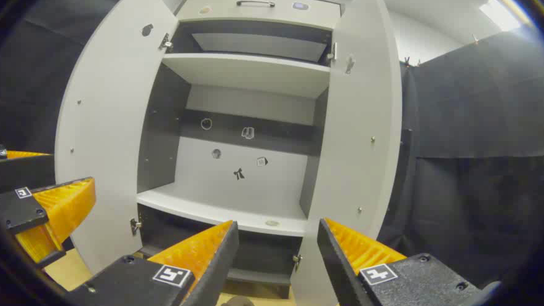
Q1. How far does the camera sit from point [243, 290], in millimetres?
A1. around 480 mm

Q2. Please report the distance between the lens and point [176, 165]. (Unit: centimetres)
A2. around 72.1 cm

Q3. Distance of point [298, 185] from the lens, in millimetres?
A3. around 715 mm

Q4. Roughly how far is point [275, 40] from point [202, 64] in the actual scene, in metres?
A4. around 0.271 m

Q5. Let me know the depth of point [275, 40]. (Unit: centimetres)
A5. around 57.6 cm

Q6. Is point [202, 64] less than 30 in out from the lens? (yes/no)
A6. yes

